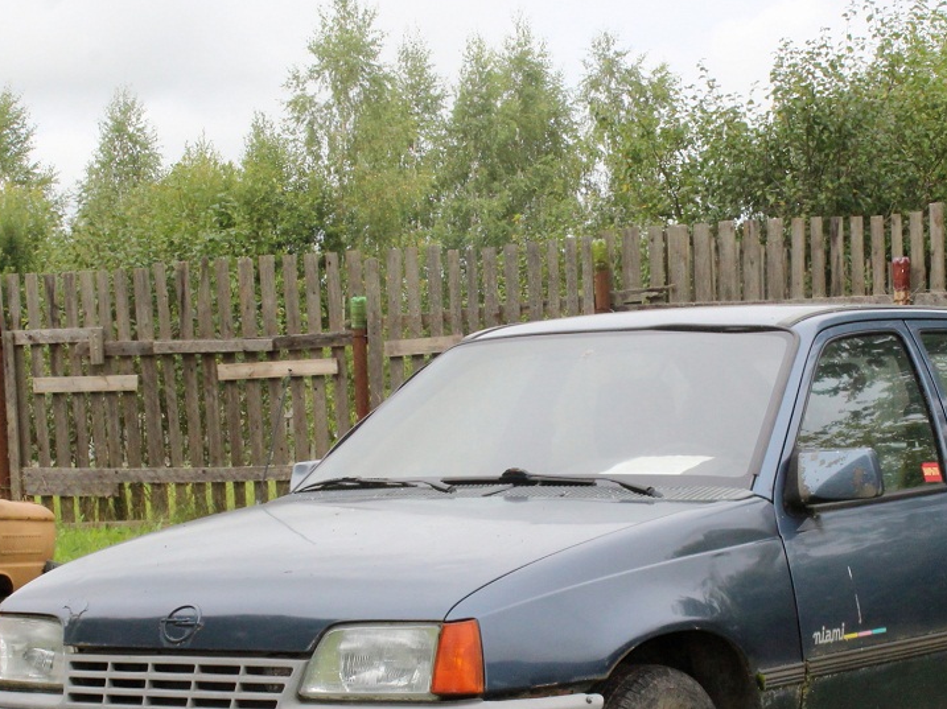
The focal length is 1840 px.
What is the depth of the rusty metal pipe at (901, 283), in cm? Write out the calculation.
Endpoints: (900, 256), (901, 305)
Physical size ~ 32.4 cm
Apparent size = sqrt((901 - 900)**2 + (305 - 256)**2) = 49 px
Depth = focal length * physical size / apparent size = 1840 * 32.4 / 49 = 1216.7 cm
